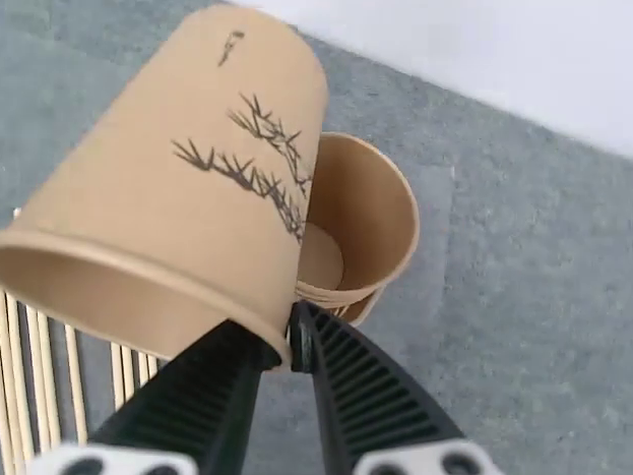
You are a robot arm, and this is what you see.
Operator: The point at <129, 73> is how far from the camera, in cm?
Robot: 39.9
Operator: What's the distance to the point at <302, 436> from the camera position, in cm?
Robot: 34.2
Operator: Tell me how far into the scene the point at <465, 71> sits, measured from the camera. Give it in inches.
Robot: 19.2
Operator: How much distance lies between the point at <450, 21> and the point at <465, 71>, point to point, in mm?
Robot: 67
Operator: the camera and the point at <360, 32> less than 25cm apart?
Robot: no
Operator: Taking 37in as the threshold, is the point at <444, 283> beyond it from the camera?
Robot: no
